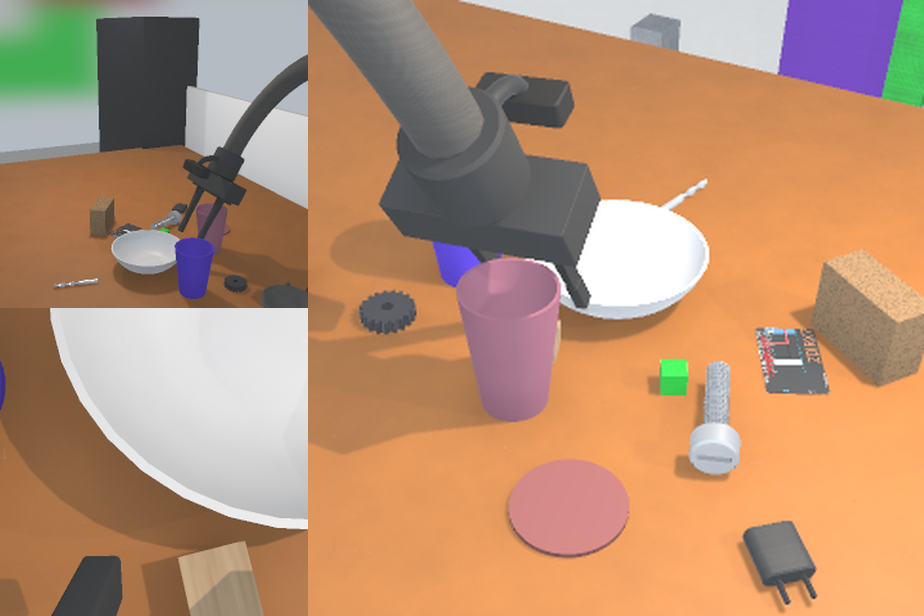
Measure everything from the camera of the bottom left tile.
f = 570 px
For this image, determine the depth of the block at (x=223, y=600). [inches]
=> 7.6in.
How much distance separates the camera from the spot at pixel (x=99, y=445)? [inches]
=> 9.1in.
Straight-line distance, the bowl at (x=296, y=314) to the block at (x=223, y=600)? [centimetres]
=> 12.1cm.
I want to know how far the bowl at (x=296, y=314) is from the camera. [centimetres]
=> 23.2cm.
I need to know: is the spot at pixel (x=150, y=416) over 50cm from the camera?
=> No.
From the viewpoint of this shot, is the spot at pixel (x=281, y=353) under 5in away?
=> No.
